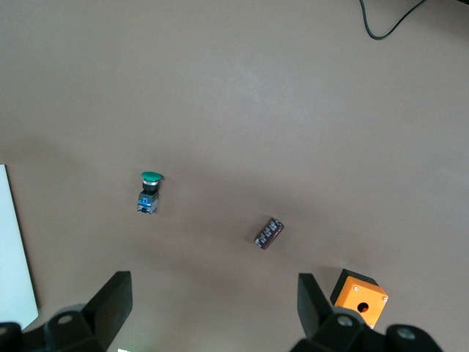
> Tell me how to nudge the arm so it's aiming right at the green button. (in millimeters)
152 millimetres left, 16 millimetres up
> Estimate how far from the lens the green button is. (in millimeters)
552 millimetres
